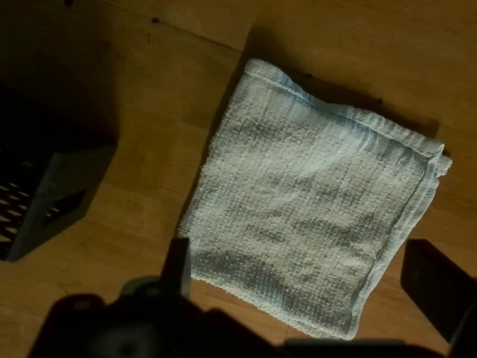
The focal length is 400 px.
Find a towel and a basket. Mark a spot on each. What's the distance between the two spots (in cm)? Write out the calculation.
Towel: at (307, 184), depth ≈ 35.9 cm
Basket: at (78, 173), depth ≈ 29.6 cm
Gap in the image plane ≈ 18.4 cm
Depth gap = 35.9 - 29.6 = 6.3 cm
Total distance = sqrt(gap in the image plane^2 + depth gap^2) = sqrt(18.4^2 + 6.3^2) = 19.4 cm
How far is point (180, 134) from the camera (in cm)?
36.7
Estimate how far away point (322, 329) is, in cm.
37.9
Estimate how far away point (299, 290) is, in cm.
37.8
